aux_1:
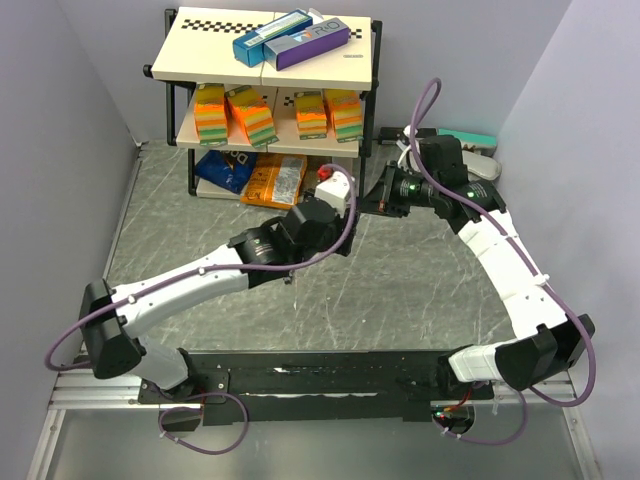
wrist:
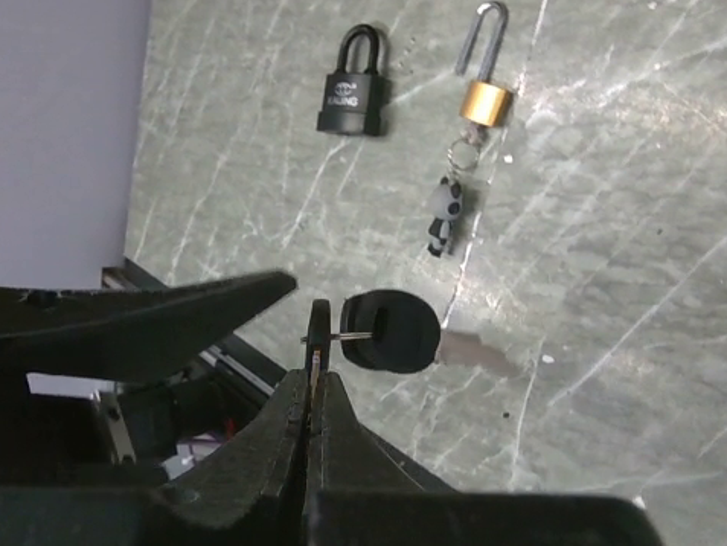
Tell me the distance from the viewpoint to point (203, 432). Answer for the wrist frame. 63.5 centimetres
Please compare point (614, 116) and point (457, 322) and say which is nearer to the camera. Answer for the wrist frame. point (614, 116)
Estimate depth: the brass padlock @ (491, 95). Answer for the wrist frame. 42.5 centimetres
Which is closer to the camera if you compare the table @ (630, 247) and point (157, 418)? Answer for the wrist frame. the table @ (630, 247)
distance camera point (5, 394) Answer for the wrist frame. 17.7 centimetres
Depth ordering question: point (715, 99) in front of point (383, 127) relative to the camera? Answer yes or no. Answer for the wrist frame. yes
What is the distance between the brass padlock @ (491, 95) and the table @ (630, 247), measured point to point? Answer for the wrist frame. 14.0 centimetres
